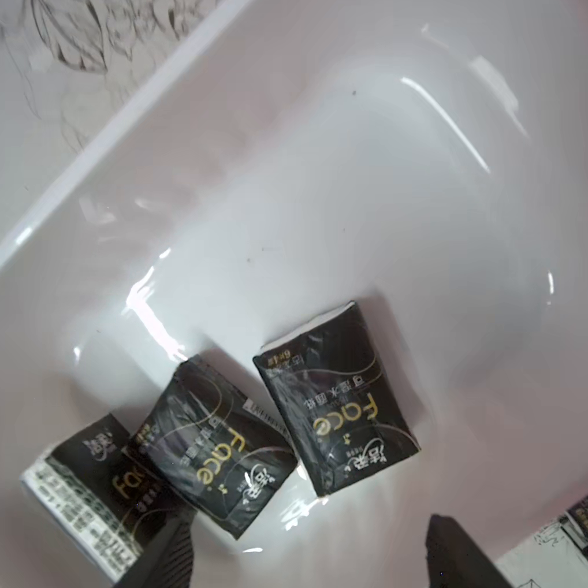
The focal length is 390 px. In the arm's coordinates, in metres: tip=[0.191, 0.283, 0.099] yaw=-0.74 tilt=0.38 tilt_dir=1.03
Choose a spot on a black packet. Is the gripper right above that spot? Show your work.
Black packet: pixel (321, 369)
Where the gripper would land: (325, 438)
Error right in the picture ≈ -0.002 m
Error up in the picture ≈ 0.027 m
Picture right, in the arm's axes = (cos(yaw), sin(yaw)) = (cos(-0.74), sin(-0.74)) = (0.738, -0.674)
Picture up, in the arm's axes = (-sin(yaw), cos(yaw)) = (0.674, 0.738)
Move = error right · picture right + error up · picture up = -0.002 · (0.738, -0.674) + 0.027 · (0.674, 0.738) = (0.017, 0.021) m
New position = tip + move = (0.191, 0.283) + (0.017, 0.021) = (0.208, 0.304) m
Distance to move = √(0.017² + 0.021²) = 0.027 m
Lined up (within 0.02 m)? 0.027 ≥ 0.02, so no
